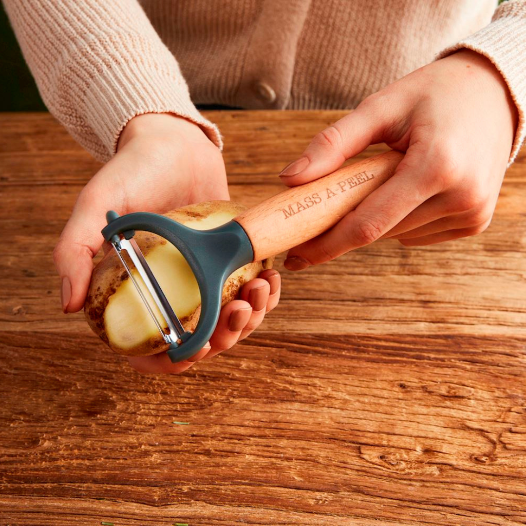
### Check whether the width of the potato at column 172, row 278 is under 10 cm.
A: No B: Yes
B

